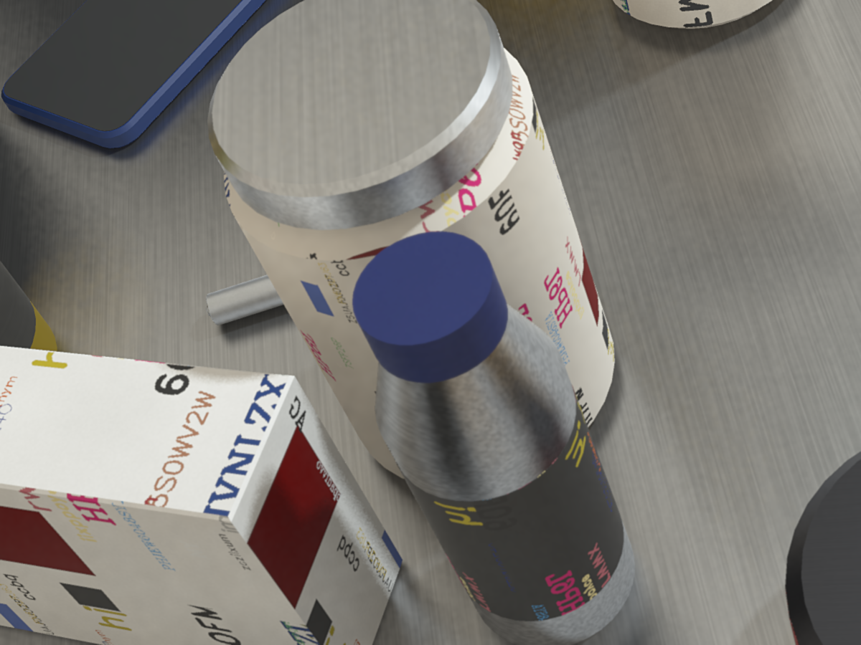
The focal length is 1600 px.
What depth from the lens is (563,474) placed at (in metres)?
0.355

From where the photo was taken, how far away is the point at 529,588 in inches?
14.89

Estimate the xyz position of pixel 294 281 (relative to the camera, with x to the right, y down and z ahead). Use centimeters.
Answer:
(-3.2, -1.0, 37.6)

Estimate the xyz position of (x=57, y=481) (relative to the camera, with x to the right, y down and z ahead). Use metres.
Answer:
(-0.086, 0.036, 0.367)

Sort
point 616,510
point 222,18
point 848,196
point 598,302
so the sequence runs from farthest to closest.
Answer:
point 222,18
point 848,196
point 598,302
point 616,510

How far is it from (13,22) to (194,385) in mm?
324

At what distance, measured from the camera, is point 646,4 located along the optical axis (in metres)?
0.520

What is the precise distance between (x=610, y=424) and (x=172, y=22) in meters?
0.258

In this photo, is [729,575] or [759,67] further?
[759,67]

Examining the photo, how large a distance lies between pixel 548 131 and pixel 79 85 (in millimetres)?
186

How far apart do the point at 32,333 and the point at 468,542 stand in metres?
0.198

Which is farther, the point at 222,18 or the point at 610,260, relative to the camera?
the point at 222,18

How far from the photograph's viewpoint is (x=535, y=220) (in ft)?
1.242

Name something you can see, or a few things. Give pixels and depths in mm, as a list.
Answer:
- bottle [492,442]: 337 mm

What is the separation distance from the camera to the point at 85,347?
51.6cm

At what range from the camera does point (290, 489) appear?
1.211 ft

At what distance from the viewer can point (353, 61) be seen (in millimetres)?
371

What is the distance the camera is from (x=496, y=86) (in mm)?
356
